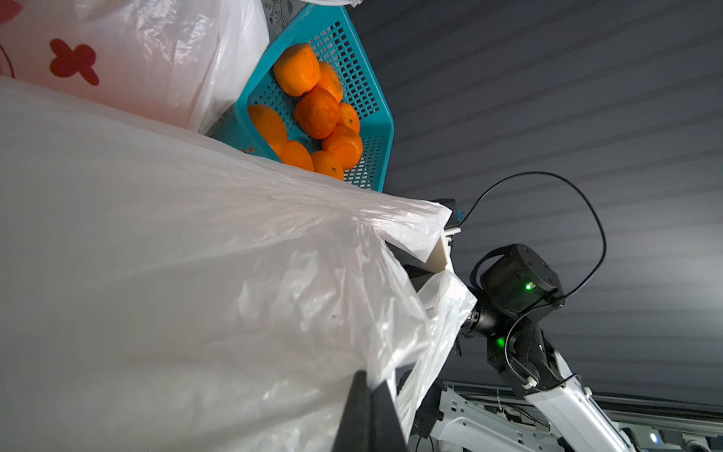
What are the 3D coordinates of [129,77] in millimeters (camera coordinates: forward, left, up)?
(173, 142, 85)

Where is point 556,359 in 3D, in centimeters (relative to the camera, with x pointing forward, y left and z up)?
(33.2, -23.6, -15.1)

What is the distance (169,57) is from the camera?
7.11 inches

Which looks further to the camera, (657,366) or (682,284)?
(657,366)

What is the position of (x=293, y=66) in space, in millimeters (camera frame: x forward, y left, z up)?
(412, 100, 220)

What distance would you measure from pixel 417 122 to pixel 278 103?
33.1 cm

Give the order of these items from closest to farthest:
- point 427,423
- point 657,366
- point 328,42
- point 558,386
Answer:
point 558,386 < point 427,423 < point 328,42 < point 657,366

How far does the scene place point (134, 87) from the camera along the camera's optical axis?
177 millimetres

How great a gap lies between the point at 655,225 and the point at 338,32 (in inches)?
26.36

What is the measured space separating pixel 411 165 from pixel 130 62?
0.57 m

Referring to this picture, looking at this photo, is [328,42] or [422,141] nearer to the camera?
[328,42]

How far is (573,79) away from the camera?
1.659ft

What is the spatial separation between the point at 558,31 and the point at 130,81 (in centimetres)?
64.4

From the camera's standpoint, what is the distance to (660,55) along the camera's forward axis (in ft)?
1.48

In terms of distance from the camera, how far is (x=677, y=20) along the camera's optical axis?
1.421 feet

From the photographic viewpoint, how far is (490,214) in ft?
2.06

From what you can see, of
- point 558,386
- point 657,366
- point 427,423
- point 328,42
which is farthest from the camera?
point 657,366

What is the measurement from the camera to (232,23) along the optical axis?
198 mm

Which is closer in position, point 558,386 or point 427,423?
point 558,386

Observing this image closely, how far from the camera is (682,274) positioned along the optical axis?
50.9 centimetres

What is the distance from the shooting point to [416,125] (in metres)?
0.65

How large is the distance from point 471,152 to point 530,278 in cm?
39.1

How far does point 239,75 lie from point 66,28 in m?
0.10
